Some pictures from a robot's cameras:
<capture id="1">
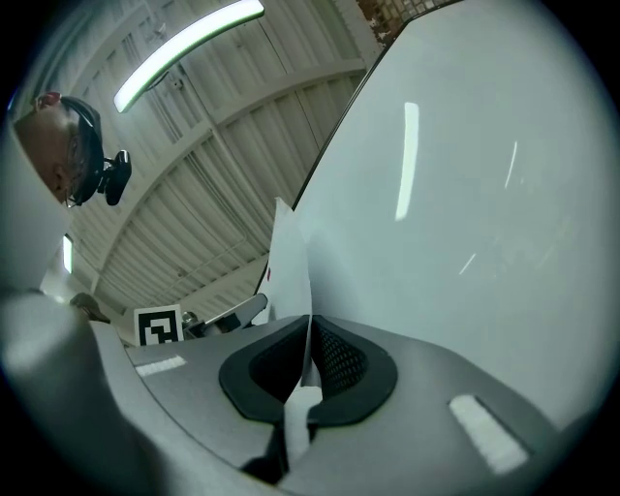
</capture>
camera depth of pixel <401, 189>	10 centimetres
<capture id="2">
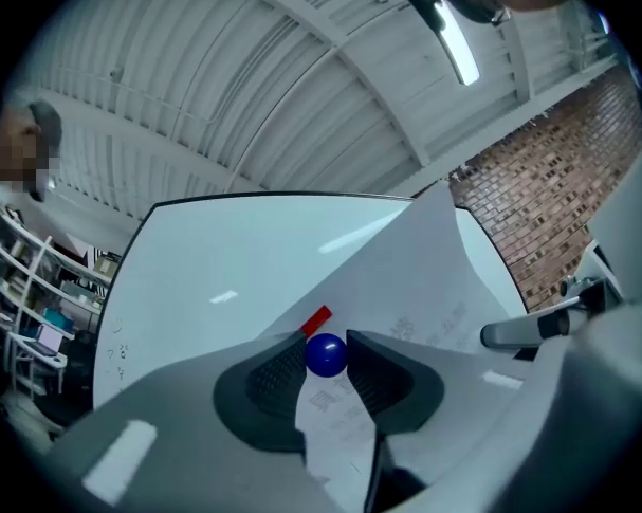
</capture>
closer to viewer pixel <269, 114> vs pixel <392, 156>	pixel <269, 114>
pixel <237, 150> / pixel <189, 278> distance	153 centimetres
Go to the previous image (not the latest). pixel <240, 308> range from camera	19 centimetres
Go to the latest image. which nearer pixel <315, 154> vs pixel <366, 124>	pixel <366, 124>
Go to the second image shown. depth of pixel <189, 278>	27 centimetres
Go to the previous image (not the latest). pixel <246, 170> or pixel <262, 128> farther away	pixel <246, 170>
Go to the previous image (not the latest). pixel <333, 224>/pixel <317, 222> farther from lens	pixel <317, 222>
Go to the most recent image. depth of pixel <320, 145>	130 centimetres
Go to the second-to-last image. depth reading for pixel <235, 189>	129 centimetres
